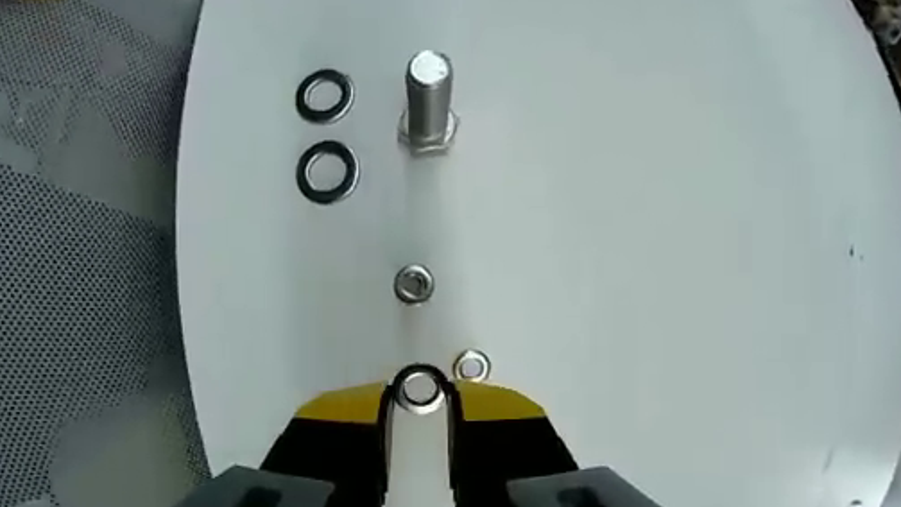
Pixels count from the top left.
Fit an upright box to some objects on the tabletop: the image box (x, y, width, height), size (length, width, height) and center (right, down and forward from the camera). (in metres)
silver metal bolt: [399, 50, 60, 106], [0.030, 0.022, 0.068], [-0.009, -0.065, 0.166] m

